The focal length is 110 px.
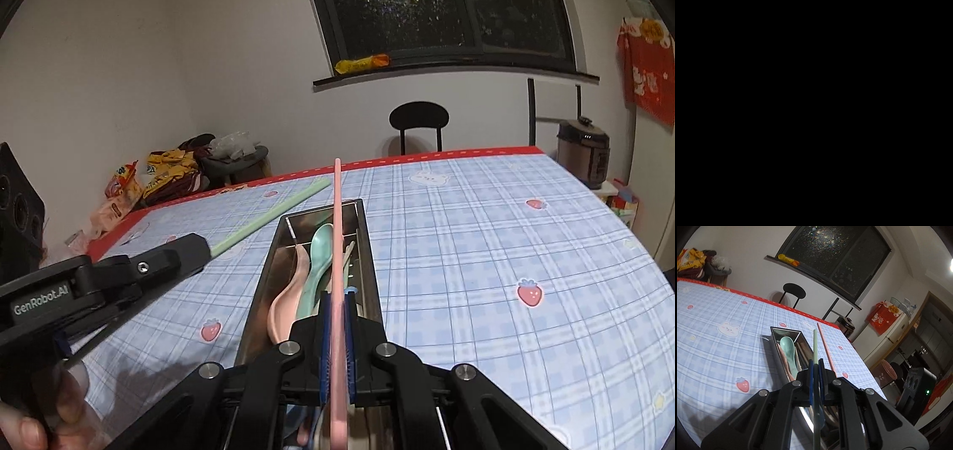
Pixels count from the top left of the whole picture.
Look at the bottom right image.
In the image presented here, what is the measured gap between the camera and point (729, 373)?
136mm

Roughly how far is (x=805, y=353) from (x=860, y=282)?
1.706 meters

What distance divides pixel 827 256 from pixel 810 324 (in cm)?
112.9

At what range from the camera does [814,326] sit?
485mm

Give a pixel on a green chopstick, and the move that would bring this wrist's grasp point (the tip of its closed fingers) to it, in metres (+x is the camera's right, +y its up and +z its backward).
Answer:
(815, 344), offset (0.001, 0.023, -0.018)

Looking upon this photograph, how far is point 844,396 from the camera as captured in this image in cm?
6.0

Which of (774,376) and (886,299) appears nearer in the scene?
(774,376)

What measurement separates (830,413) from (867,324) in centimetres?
184.6

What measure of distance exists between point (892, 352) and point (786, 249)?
8.332 feet

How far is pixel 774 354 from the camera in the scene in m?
0.225

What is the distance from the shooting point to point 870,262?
1.225 m

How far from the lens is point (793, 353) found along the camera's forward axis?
25.3cm

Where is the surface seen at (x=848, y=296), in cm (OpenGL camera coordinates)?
(52.2, 63.9, -153.7)

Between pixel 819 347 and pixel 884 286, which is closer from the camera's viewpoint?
pixel 819 347

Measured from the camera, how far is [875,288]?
1.437m

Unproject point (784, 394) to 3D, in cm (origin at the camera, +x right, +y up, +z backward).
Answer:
(-2.0, -3.9, -6.2)

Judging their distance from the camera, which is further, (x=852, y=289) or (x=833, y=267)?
(x=852, y=289)

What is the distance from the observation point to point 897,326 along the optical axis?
125.5 centimetres
